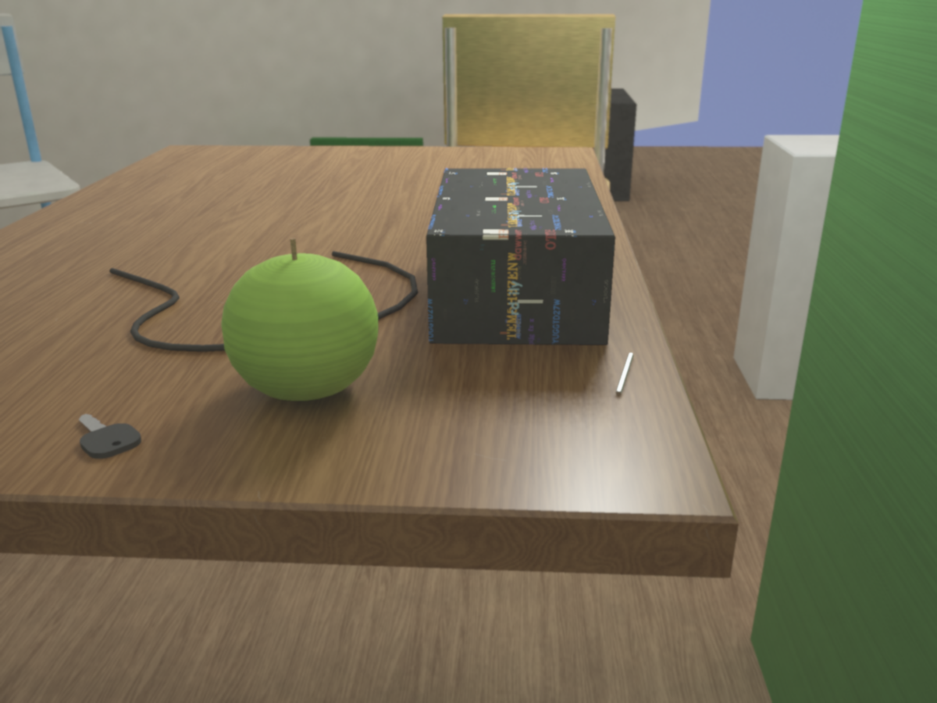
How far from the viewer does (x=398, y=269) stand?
57.4 centimetres

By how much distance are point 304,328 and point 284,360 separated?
0.057 ft

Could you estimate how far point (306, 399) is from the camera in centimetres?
39.2

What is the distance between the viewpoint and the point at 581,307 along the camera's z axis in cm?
45.5

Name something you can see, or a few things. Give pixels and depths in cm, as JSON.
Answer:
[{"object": "key", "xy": [107, 438], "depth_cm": 37.0}]

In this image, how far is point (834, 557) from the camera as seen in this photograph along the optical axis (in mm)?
962

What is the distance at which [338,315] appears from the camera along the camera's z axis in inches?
14.75

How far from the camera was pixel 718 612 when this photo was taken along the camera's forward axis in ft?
4.42

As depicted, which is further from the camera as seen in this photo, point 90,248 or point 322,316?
point 90,248

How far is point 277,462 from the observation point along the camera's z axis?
0.36 meters

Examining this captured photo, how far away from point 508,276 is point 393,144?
324.3 centimetres

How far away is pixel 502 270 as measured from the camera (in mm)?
448

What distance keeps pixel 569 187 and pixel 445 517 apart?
0.28 meters

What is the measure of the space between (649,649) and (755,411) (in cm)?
85.2

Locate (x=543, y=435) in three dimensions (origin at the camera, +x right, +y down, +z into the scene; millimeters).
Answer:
(34, 38, 376)

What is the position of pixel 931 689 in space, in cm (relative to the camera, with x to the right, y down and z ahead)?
(40.9, 29.9, 73.5)

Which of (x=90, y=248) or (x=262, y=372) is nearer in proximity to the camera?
(x=262, y=372)
